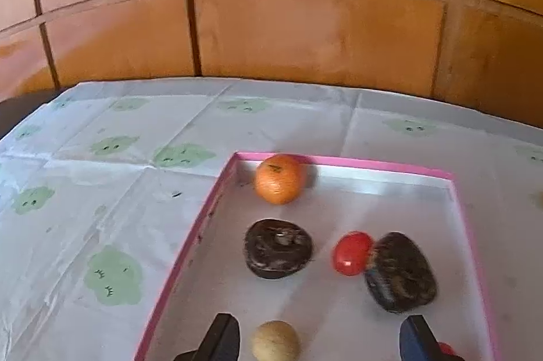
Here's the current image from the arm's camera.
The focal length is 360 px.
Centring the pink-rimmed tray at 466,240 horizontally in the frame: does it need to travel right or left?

Left

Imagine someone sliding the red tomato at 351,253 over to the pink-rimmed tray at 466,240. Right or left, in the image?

Right

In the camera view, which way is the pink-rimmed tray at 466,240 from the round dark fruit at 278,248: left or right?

Right

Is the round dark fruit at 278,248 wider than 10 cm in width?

No

